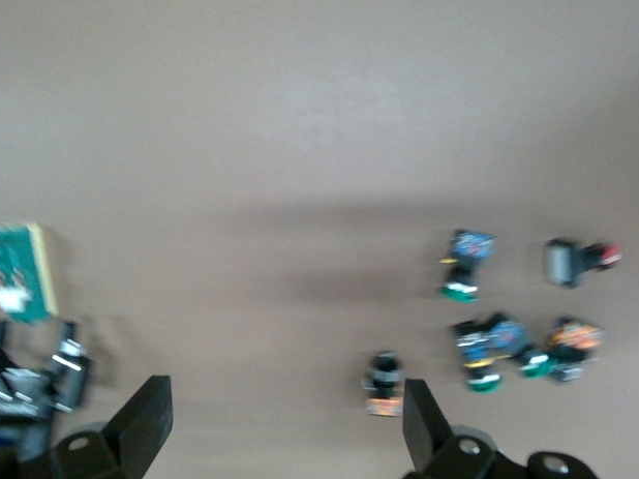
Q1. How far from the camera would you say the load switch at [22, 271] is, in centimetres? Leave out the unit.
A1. 48.6

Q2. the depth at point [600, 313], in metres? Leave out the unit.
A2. 0.468

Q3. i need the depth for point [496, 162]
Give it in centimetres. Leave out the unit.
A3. 44.2

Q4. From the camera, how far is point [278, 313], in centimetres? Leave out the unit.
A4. 50.4

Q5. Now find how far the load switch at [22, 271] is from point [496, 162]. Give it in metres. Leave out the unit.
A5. 0.577

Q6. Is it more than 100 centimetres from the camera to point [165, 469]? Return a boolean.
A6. false

